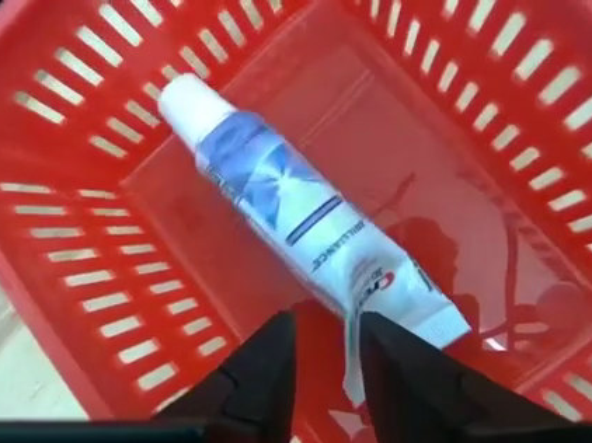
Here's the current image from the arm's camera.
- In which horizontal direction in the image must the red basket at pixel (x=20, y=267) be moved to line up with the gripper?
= right
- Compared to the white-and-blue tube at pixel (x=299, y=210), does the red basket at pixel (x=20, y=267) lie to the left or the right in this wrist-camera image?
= left
